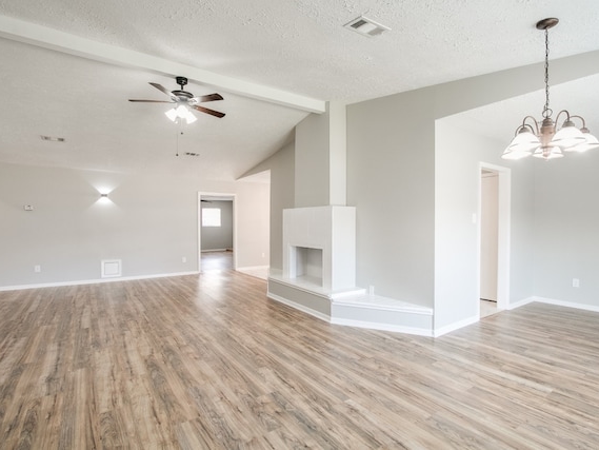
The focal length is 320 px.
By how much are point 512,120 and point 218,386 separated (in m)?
4.18

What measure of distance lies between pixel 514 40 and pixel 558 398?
2848 millimetres

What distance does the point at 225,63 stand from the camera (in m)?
3.45

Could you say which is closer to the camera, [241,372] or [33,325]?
[241,372]

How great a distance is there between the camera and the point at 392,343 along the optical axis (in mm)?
3479

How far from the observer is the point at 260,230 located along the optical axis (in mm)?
9157

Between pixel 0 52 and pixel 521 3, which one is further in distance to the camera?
pixel 0 52

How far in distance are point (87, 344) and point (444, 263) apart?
13.5ft

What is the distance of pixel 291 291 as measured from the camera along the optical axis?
502 centimetres

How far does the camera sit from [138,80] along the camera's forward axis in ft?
12.6

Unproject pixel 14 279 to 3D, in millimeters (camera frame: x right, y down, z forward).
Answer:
(-5556, 1066, 6370)

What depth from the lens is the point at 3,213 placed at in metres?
6.26

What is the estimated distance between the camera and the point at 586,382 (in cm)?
261

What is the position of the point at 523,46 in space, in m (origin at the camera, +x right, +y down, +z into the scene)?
(1.90, -1.51, 2.66)

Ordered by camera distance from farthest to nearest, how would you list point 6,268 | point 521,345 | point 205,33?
1. point 6,268
2. point 521,345
3. point 205,33

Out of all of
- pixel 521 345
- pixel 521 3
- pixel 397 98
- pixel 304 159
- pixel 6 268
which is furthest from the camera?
pixel 6 268

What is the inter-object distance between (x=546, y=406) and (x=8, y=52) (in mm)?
5660

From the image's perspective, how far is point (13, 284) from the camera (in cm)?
636

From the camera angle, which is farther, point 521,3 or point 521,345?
point 521,345

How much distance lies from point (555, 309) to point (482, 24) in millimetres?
4339

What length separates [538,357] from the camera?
3084 millimetres

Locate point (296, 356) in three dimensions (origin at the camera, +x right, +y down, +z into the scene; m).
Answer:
(-0.03, 1.31, 3.18)

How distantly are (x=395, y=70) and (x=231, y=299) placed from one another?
4249 mm
